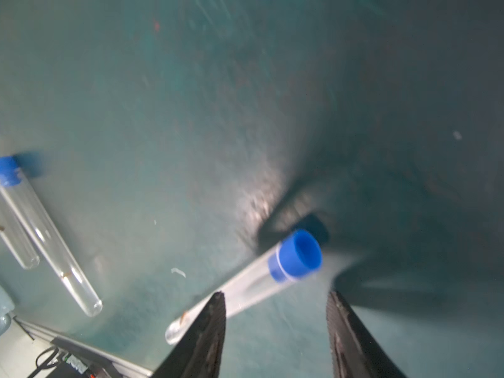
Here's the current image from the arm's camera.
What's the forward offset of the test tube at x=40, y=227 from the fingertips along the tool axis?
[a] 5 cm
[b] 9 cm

b

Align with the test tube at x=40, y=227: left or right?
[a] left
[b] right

a

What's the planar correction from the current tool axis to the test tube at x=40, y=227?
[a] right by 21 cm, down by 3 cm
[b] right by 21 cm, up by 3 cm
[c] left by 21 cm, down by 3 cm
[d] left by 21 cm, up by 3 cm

c

